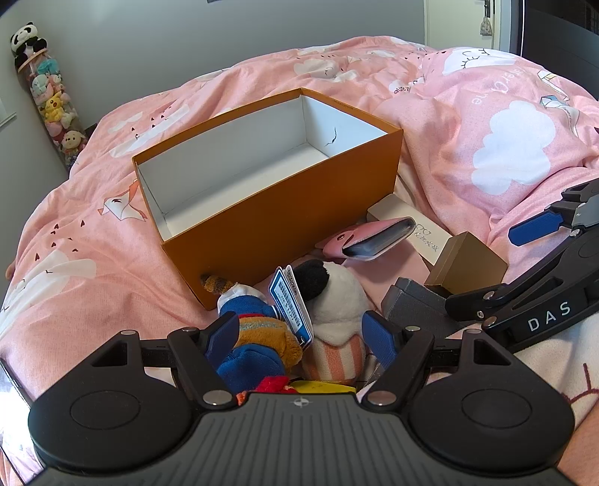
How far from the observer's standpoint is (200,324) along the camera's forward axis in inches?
10.75

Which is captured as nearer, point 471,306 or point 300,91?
point 471,306

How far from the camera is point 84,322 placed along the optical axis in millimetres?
186

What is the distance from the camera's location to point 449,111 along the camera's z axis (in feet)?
1.21

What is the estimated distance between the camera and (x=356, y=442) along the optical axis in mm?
47

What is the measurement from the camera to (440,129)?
1.166 ft

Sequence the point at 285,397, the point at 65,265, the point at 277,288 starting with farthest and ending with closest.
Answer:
the point at 65,265, the point at 277,288, the point at 285,397

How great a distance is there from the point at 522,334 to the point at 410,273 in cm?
19.0

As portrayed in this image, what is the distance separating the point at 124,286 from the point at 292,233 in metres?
0.20

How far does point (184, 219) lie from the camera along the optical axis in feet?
1.29

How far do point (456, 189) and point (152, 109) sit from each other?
88.8cm

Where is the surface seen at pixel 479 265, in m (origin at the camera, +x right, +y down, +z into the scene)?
(0.166, 0.014, 0.223)

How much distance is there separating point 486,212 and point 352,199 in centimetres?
18.7

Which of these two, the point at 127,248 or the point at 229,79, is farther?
the point at 229,79

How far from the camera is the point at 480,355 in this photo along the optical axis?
0.253ft

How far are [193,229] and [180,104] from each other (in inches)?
24.19

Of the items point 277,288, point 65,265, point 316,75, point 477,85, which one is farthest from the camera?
point 316,75

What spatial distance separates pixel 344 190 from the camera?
0.994ft

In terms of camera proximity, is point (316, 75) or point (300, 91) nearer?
point (300, 91)

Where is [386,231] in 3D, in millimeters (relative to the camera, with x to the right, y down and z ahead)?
(85, -19, 269)

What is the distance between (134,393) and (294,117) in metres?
0.46

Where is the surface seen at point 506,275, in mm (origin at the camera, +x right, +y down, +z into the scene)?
(203, 25, 221)

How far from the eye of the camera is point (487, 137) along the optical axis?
0.30 meters
